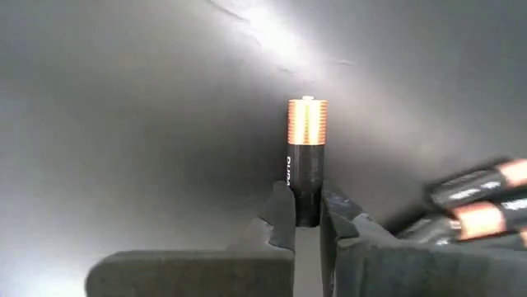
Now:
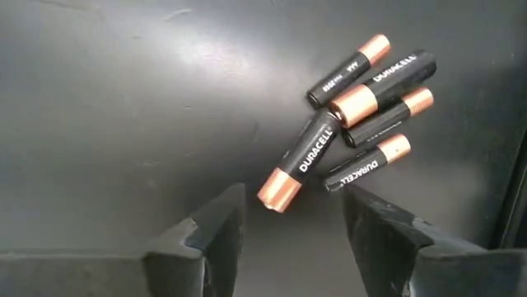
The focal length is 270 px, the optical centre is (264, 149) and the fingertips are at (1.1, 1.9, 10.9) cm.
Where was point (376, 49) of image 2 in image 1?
[521, 176]
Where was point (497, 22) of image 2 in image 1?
out of view
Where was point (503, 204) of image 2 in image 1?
out of view
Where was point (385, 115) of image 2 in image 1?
[498, 239]
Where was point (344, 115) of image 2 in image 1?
[463, 227]
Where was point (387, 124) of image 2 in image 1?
[494, 247]
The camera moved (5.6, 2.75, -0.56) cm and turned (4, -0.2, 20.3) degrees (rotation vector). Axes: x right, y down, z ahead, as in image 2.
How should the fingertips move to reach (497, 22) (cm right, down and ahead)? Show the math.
Match in image 1: out of view, so can't triangulate
Depth by eye ≈ 13.5 cm
Right of the camera ≈ 11.8 cm
Down from the camera ≈ -6.4 cm
Offset = (right, down, depth) - fingertips = (11.8, -6.4, 13.5) - (1.1, 1.9, 10.9) = (10.7, -8.3, 2.6) cm
Between the fingers? no
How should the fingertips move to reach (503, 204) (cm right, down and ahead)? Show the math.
Match in image 1: out of view, so can't triangulate
Depth by eye ≈ 13.9 cm
Right of the camera ≈ 12.5 cm
Down from the camera ≈ 2.8 cm
Offset = (right, down, depth) - fingertips = (12.5, 2.8, 13.9) - (1.1, 1.9, 10.9) = (11.4, 0.9, 3.0) cm
Between the fingers? no
